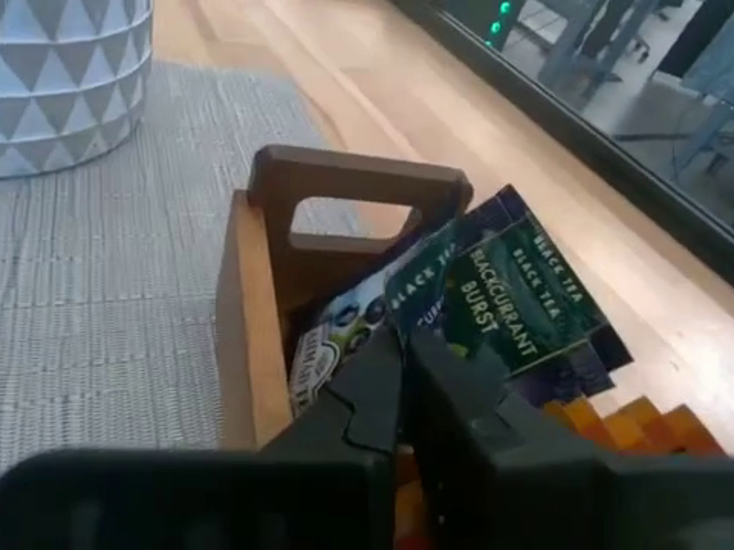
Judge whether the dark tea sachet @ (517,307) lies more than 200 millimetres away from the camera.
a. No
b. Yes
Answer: a. No
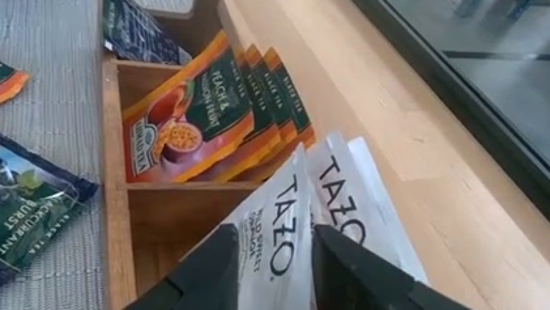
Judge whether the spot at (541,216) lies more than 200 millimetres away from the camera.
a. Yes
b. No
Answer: a. Yes
